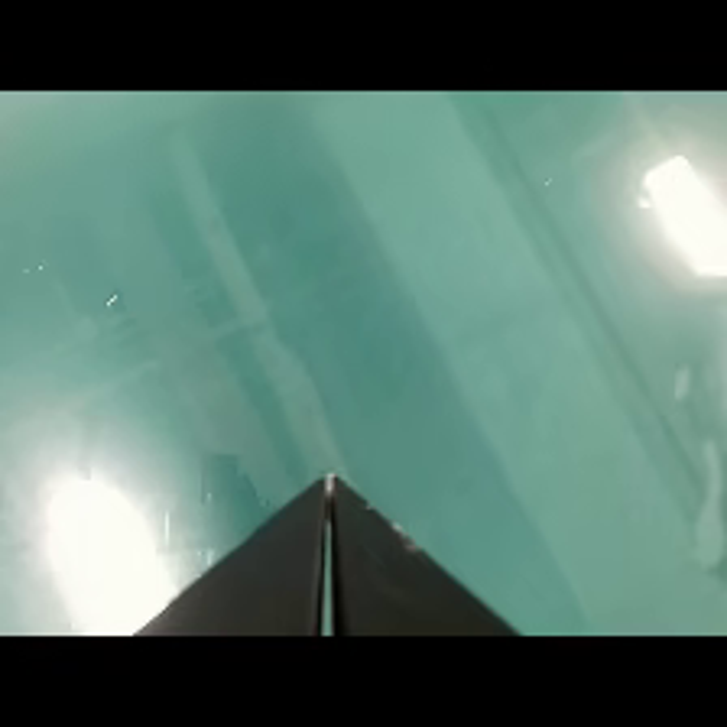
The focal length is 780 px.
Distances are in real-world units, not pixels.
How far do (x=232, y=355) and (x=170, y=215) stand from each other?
0.308ft

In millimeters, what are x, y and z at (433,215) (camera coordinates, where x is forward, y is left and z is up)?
(494, -60, 102)

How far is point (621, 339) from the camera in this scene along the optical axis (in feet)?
1.620

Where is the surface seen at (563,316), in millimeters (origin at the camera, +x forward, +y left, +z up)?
(492, -141, 38)

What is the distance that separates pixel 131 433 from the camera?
447 millimetres

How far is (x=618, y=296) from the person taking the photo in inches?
19.64

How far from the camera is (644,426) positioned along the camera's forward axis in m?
0.485

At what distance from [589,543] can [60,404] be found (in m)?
0.321

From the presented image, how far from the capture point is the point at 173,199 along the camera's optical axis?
475 mm

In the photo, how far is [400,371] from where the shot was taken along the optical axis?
47.3 centimetres

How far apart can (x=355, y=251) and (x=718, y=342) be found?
0.242m

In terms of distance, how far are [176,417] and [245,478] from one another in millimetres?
53

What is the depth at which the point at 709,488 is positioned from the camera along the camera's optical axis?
0.483 metres

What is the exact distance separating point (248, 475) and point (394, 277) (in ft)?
0.493

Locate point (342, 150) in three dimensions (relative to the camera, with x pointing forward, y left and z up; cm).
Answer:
(49.4, -0.2, 14.3)

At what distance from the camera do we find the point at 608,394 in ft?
1.594

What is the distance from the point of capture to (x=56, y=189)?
466 mm

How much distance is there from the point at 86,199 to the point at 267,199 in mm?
109
